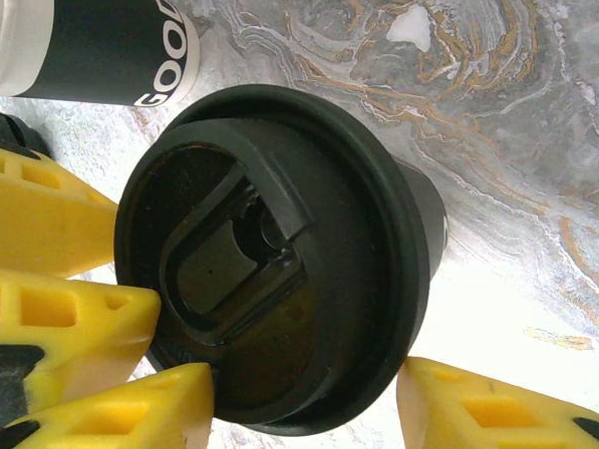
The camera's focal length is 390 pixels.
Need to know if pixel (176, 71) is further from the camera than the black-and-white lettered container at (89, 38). yes
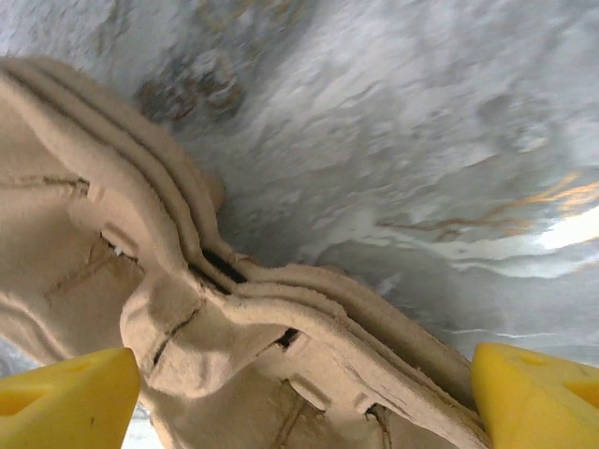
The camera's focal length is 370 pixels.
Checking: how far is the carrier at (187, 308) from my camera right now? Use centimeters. 10.6 centimeters
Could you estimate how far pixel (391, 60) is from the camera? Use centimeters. 11.3 centimeters
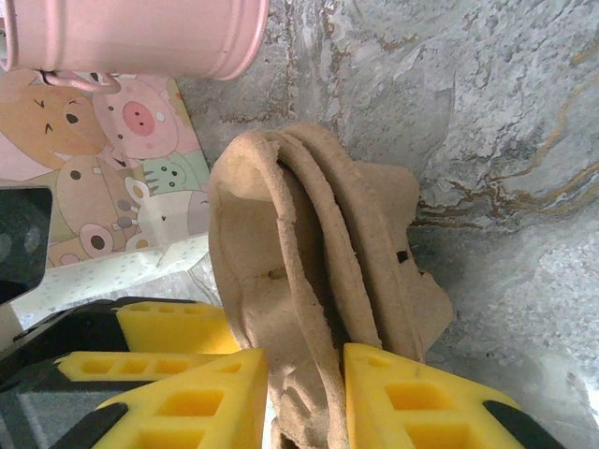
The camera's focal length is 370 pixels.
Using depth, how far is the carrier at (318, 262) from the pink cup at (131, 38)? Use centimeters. 14.7 centimeters
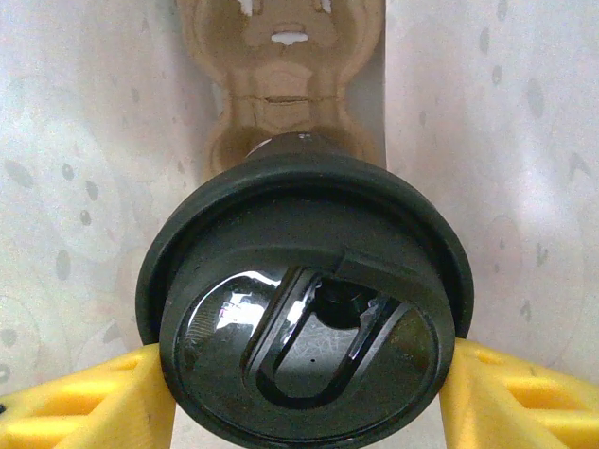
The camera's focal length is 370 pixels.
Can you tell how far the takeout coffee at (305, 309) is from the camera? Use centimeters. 7.6 centimeters
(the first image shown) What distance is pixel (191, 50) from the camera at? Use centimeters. 23.4 centimeters
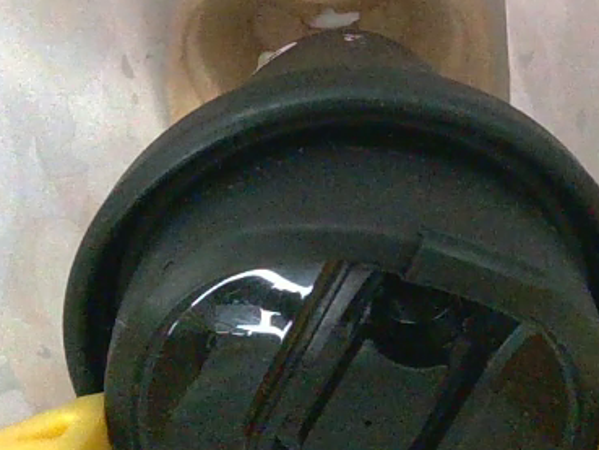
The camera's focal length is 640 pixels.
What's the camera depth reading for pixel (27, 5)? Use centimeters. 14.3 centimeters
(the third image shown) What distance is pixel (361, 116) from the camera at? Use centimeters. 16.3 centimeters
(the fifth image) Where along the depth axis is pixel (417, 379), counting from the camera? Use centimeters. 7.8 centimeters
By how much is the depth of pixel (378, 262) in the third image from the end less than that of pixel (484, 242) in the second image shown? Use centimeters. 3.4 centimeters
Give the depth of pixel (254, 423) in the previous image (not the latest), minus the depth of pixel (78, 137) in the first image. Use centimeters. -22.7 centimeters
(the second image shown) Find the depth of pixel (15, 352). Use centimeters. 28.1 centimeters
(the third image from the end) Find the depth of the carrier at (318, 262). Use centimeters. 9.4 centimeters
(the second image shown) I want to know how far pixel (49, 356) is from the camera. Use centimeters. 12.9 centimeters
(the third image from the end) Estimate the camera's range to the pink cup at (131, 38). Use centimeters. 16.8 centimeters
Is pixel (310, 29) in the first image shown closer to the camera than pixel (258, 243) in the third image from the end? no
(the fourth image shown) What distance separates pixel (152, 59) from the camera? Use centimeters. 17.4 centimeters
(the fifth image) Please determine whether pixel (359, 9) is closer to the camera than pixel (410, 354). no
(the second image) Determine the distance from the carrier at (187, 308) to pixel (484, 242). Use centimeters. 9.9 centimeters
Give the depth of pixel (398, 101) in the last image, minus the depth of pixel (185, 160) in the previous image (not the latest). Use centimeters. -13.0 centimeters
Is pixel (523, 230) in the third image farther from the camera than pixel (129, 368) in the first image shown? yes
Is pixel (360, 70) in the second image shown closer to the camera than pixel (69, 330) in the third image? yes
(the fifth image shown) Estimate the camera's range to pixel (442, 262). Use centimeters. 6.9 centimeters
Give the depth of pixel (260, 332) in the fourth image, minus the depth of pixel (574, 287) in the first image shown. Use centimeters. -7.8 centimeters
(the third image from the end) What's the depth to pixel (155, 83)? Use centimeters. 28.2 centimeters
